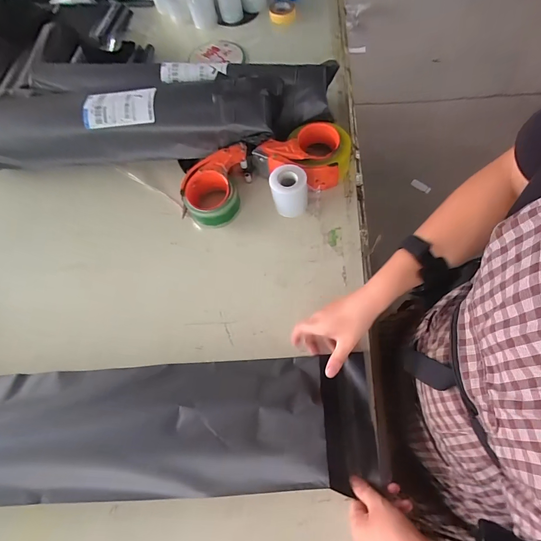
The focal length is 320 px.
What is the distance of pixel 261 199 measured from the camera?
65.0 centimetres

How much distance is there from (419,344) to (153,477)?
0.392 meters

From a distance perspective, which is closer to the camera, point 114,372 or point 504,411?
point 504,411

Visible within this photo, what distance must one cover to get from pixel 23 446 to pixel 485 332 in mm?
576

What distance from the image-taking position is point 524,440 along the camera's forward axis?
0.658 feet

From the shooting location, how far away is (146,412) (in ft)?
1.457

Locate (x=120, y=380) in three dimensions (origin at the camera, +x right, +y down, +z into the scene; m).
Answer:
(-0.222, 0.170, 0.498)

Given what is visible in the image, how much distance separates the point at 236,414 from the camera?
41.4cm

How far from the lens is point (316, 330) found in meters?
0.428

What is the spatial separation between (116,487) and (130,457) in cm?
3.7

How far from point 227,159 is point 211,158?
0.028m

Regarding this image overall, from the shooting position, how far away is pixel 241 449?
390mm

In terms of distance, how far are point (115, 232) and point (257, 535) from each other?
1.814 ft

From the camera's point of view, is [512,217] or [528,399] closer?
[528,399]

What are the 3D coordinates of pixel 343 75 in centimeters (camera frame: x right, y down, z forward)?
(17.9, -45.3, 79.4)

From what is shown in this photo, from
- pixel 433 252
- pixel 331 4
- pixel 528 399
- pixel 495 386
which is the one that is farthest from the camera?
pixel 331 4

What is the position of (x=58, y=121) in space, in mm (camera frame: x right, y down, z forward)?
(-387, -270, 684)

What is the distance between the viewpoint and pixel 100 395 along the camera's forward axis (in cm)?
47.7

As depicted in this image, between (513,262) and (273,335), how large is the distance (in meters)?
0.355

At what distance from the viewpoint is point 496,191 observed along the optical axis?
0.351 m

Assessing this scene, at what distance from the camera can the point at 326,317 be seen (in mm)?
424

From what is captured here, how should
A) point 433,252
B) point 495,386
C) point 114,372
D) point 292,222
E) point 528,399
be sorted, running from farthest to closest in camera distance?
point 292,222 → point 114,372 → point 433,252 → point 495,386 → point 528,399

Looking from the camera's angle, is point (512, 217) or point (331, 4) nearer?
point (512, 217)
